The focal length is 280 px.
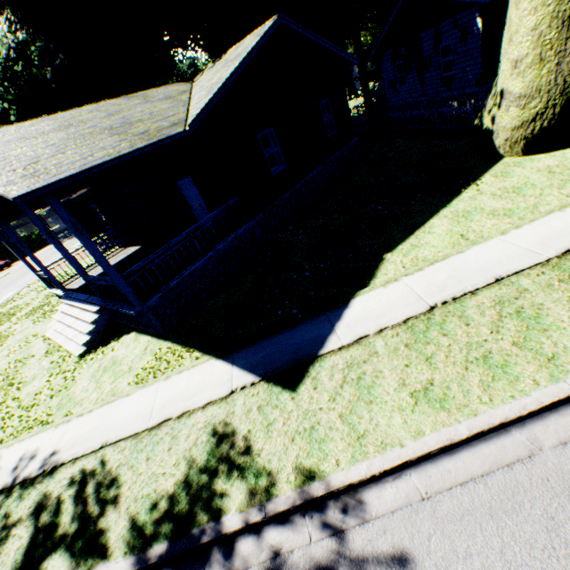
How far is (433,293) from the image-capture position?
215 inches

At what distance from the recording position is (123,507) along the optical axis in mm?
4270

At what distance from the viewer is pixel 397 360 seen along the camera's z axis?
14.9ft

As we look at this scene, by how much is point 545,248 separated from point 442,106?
12174 millimetres

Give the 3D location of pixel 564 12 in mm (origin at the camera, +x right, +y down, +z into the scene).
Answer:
(6976, -6798, 7121)

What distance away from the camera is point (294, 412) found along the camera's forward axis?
14.7 ft

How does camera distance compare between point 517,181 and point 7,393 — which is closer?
point 517,181

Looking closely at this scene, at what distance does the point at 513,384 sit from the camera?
3.63 m

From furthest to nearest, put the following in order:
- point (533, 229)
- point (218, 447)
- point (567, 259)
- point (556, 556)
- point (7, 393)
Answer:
point (7, 393)
point (533, 229)
point (567, 259)
point (218, 447)
point (556, 556)

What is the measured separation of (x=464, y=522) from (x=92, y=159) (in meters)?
8.87

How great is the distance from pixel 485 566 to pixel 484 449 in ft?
3.56

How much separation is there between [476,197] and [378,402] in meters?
6.97

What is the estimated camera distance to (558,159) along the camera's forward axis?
314 inches

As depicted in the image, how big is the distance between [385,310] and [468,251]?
235 centimetres

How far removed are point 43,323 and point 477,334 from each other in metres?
17.3

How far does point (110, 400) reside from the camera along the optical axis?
6.53 m

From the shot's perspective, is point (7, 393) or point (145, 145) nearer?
point (145, 145)

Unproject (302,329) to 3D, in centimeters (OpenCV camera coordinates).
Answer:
(37, 94, 606)

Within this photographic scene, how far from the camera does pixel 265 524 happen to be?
351cm

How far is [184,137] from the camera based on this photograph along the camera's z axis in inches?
385

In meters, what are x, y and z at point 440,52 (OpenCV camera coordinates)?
(8.96, -13.43, 16.44)

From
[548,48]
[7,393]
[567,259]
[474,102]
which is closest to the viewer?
[567,259]

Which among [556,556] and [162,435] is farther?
[162,435]
